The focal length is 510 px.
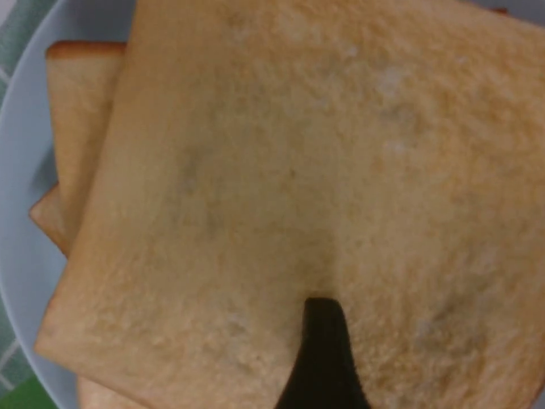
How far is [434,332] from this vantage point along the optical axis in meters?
0.106

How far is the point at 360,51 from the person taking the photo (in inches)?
4.01

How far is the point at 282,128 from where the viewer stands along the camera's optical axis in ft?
0.351

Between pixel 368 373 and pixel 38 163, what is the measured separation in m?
0.125

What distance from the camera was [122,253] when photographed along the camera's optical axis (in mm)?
120

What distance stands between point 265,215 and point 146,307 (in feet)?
0.122

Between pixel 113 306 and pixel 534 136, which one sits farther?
pixel 113 306

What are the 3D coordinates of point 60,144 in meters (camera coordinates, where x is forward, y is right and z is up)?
(0.132, -0.055, 0.016)

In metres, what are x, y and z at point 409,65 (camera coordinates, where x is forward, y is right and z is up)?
(0.101, 0.026, 0.027)

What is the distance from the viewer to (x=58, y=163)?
13.3 cm

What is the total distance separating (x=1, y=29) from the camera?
18.1 centimetres

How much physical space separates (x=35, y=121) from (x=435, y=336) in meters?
0.130

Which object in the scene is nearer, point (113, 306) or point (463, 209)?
point (463, 209)

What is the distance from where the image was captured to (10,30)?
0.588ft

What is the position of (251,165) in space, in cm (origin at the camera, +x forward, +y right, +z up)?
(10.9, -0.4, 0.8)

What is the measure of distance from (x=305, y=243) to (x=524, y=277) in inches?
1.69

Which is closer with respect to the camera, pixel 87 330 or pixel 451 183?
pixel 451 183

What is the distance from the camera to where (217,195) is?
11.2cm

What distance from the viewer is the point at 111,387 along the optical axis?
129mm

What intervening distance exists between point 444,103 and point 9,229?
0.439ft

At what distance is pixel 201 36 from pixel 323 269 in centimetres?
5.5
